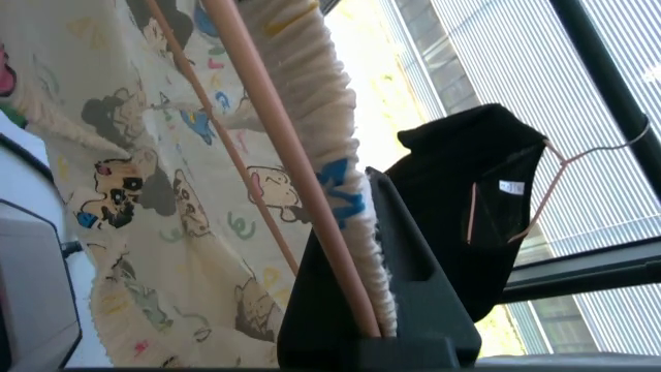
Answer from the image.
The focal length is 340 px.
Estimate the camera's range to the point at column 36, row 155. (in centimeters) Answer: Approx. 85.8 centimeters.
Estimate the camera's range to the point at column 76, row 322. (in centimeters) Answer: Approx. 66.2 centimeters.
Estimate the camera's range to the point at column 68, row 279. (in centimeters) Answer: Approx. 68.9 centimeters.
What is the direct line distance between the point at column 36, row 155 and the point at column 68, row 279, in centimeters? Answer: Approx. 38.4 centimeters.
